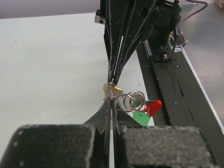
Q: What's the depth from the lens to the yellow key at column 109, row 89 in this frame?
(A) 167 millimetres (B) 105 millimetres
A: A
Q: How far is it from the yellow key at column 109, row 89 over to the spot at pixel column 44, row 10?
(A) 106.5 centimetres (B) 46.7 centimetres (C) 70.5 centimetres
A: C
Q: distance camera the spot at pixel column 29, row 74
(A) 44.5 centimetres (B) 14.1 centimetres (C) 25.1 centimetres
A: A
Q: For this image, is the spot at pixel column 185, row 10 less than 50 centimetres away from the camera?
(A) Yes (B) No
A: B
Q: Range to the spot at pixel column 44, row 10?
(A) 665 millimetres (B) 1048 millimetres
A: A
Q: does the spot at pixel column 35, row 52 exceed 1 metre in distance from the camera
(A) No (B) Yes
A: A
